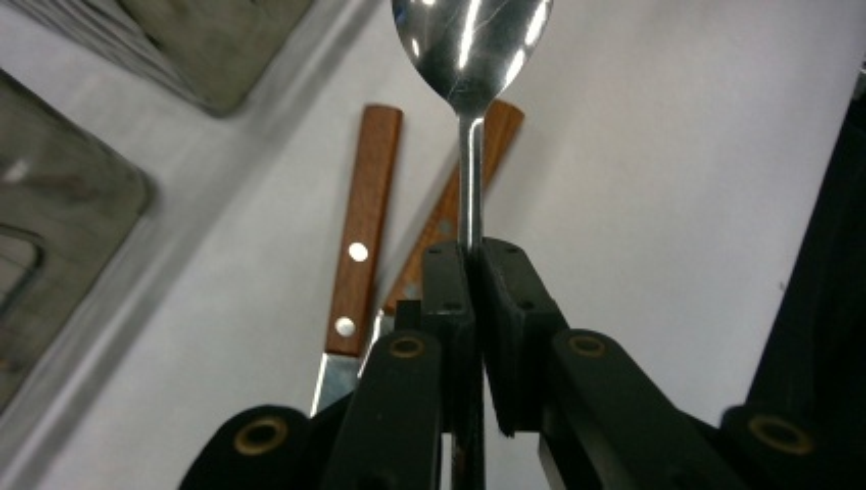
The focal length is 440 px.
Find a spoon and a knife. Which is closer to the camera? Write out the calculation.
Spoon: pixel (466, 37), depth ≈ 8.9 cm
Knife: pixel (348, 335), depth ≈ 15.4 cm
Comparison: 8.9 < 15.4
Answer: spoon
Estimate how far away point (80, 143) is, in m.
0.13
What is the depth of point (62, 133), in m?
0.12
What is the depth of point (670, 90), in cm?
20.2
